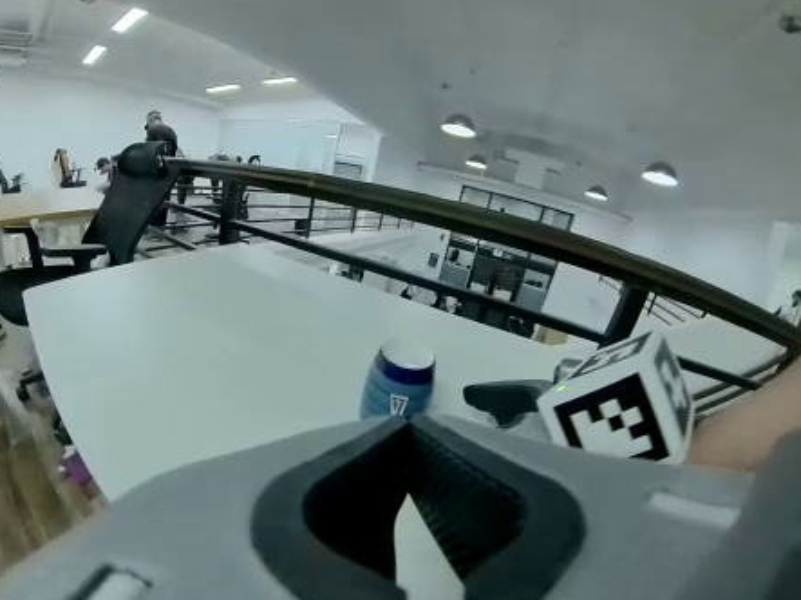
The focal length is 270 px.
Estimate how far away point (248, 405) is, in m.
0.260
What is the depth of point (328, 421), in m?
0.273
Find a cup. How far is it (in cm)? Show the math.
Position in the image: (400, 378)
Endpoints: (366, 378), (432, 386)
Size in pixels = √((432 - 366)² + (386 - 378)²) = 66 px
Physical size ≈ 6.6 cm
Distance = focal length · physical size / size in pixels = 270 · 6.6 / 66 = 27.0 cm
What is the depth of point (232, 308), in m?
0.430
